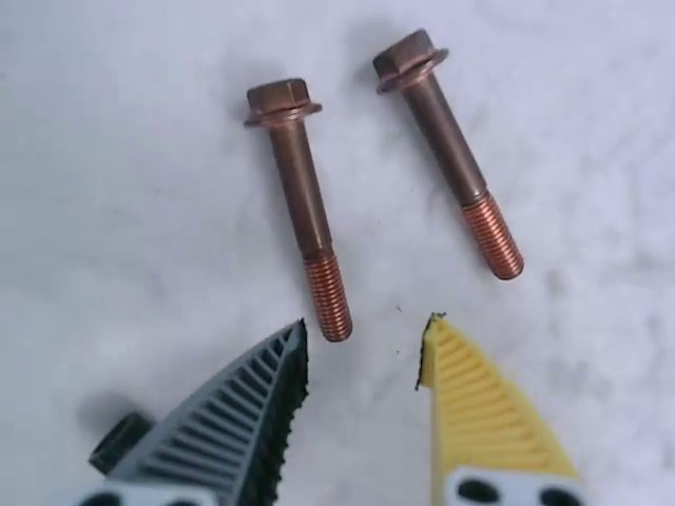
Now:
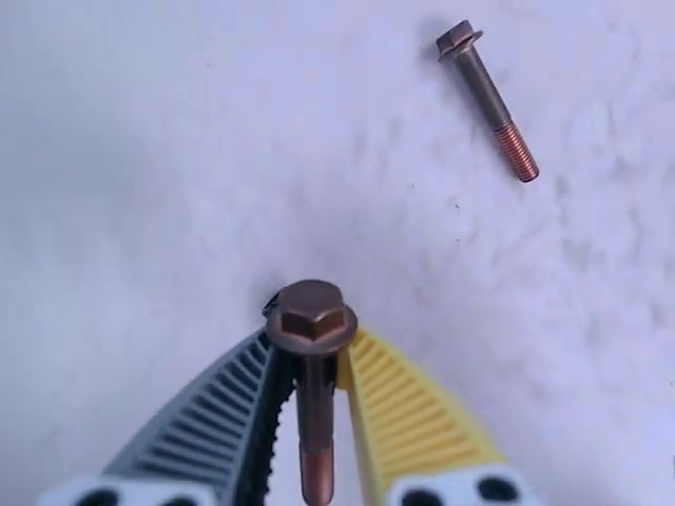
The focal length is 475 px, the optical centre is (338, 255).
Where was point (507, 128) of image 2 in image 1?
[481, 202]
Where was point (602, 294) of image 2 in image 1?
[600, 430]
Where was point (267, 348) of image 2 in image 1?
on the gripper
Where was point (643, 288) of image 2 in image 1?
[657, 422]
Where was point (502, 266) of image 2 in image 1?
hidden
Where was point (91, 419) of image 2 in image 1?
out of view
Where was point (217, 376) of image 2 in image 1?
on the gripper
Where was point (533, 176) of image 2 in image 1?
[515, 273]
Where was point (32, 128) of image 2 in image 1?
out of view
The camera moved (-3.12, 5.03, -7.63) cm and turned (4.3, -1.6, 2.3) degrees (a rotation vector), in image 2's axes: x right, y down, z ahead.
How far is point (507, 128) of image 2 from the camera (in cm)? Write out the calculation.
Same point in image 1: (481, 202)
Lens distortion: small
Corrected for the turn = (481, 202) rotated by (-4.3, 1.6, -2.3) degrees = (493, 232)
Disparity in y = 232 - 128 = 104 px
Pixels from centre = 232 - 255 = -23 px
Depth = (focal length × move down - pixels from centre × move ahead) / disparity = (475 × 5.03 - (-23) × (-7.63)) / 104 = (2389.25 - 175.49) / 104 = 2213.76 / 104 = 21.3 cm
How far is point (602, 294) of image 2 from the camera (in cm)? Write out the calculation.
Same point in image 1: (600, 430)
Lens distortion: small
Corrected for the turn = (600, 430) rotated by (-4.3, 1.6, -2.3) degrees = (634, 463)
Disparity in y = 463 - 294 = 169 px
Pixels from centre = 463 - 255 = 208 px
Depth = (focal length × move down - pixels from centre × move ahead) / disparity = (475 × 5.03 - 208 × (-7.63)) / 169 = (2389.25 - (-1587.04)) / 169 = 3976.29 / 169 = 23.5 cm
